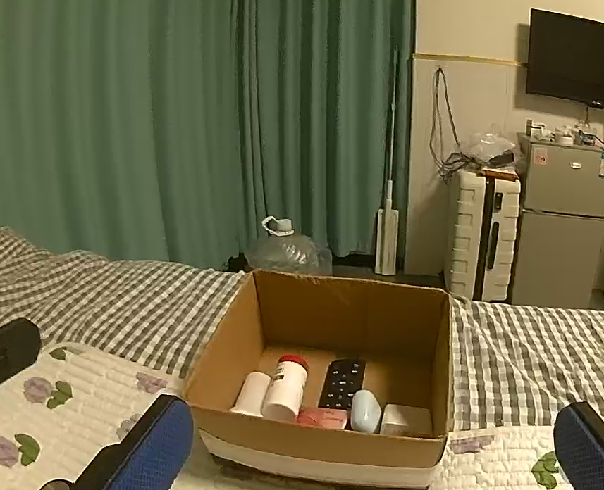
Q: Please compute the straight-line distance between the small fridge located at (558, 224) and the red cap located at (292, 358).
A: 1.563 m
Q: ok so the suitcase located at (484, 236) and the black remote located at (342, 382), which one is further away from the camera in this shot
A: The suitcase
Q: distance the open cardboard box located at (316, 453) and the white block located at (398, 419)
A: 0.108 m
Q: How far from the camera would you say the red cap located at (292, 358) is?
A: 0.431 m
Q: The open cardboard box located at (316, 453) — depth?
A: 0.302 m
